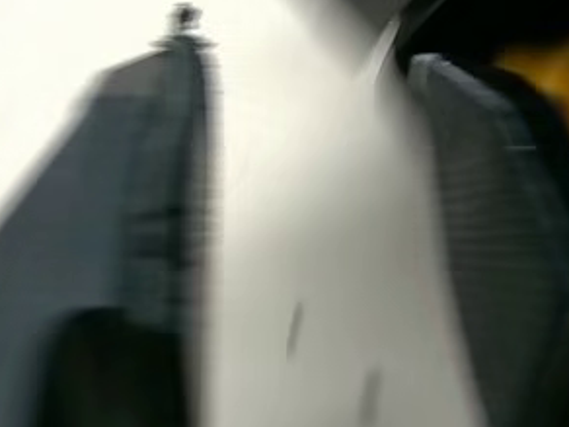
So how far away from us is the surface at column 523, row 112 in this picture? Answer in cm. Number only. 7.2
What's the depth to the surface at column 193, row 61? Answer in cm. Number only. 7.9
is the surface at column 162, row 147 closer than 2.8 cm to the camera No.
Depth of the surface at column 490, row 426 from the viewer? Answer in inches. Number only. 3.0
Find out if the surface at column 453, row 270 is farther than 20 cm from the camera No.
